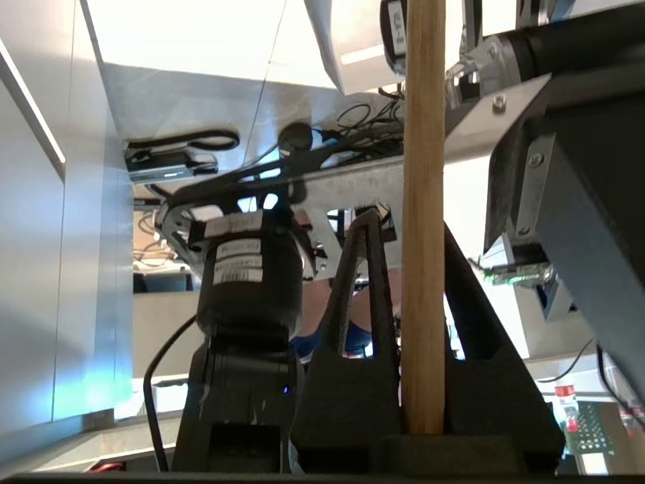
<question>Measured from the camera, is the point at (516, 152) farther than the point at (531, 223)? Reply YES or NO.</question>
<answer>NO</answer>
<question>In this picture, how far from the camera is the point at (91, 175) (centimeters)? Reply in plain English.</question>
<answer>Close to 85.1 centimeters.</answer>
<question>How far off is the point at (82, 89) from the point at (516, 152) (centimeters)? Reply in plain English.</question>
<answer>Roughly 77.3 centimeters in a straight line.</answer>
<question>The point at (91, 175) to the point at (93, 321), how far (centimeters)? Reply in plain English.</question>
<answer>About 27.3 centimeters.</answer>
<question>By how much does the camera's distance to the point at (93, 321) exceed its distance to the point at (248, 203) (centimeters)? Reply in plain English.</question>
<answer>Looks like 46.8 centimeters.</answer>
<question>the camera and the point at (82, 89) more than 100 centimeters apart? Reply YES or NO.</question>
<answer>NO</answer>
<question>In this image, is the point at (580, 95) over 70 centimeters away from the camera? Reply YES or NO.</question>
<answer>NO</answer>
